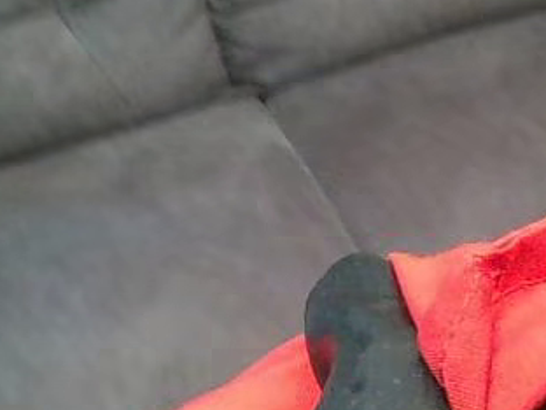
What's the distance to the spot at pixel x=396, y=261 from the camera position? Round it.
9 cm.
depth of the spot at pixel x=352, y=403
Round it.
6 cm.
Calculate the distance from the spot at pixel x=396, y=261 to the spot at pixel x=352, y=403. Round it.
3 cm.
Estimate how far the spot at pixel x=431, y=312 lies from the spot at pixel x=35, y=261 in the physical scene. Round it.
54 cm.
